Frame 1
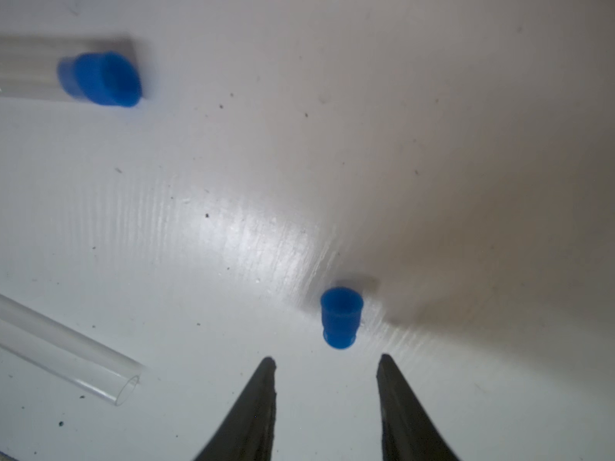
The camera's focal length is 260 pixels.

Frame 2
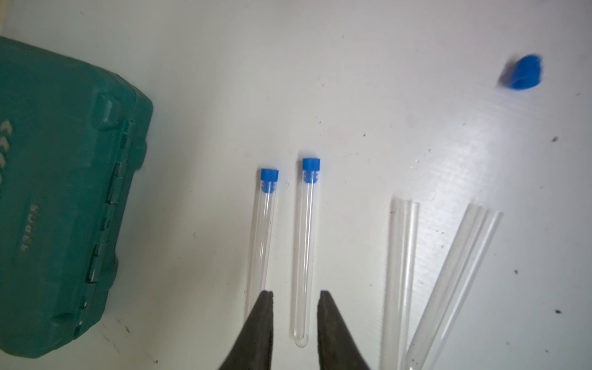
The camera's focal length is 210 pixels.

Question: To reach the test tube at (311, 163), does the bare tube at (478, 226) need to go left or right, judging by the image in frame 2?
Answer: Left.

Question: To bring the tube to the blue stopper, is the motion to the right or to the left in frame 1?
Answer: Right.

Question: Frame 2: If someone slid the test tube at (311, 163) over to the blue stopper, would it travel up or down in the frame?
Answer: Up.

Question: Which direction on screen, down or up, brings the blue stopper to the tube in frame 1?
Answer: Up.

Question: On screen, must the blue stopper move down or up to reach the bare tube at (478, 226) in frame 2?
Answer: Down.

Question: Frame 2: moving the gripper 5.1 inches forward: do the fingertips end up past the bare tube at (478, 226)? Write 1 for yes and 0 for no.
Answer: 1

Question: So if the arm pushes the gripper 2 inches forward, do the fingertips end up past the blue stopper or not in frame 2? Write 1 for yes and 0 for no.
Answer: 0

